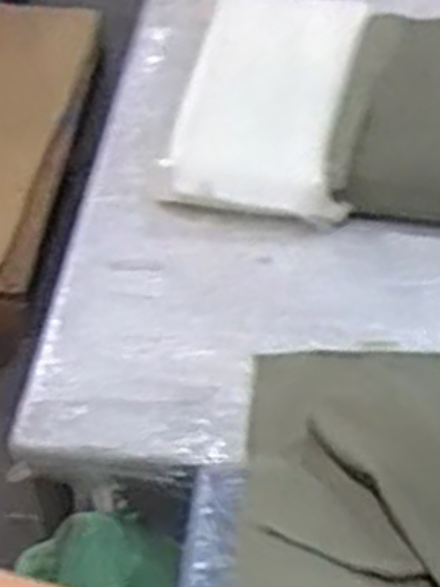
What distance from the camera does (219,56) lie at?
4.996 feet

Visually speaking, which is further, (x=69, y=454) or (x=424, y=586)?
(x=69, y=454)

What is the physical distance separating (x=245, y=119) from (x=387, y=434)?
1.930 ft

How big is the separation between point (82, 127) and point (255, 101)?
0.97 meters

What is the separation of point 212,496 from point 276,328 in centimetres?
25.0

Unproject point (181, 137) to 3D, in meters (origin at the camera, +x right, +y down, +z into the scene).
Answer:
(-0.050, -0.204, 1.458)

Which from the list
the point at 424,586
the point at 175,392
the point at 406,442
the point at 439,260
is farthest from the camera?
the point at 439,260

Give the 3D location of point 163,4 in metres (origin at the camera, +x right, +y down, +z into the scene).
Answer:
(-0.091, -0.471, 1.825)

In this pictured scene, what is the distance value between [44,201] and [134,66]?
66.4cm

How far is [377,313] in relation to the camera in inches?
48.81

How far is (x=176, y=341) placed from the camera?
1.22 m

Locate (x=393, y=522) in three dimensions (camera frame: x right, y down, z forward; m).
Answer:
(0.164, 0.216, 0.998)

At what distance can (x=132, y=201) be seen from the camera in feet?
4.74

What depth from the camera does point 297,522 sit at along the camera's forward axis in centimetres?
101.1

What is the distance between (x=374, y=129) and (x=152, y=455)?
539mm

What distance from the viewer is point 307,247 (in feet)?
4.40

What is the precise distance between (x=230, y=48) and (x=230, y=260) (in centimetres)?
35.9

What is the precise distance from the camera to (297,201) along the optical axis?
1348 mm

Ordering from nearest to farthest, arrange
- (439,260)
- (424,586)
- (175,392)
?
(424,586) < (175,392) < (439,260)

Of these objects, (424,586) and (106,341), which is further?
(106,341)

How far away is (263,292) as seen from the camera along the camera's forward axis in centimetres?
127.4

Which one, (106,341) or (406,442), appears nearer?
(406,442)

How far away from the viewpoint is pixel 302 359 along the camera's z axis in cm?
116.9
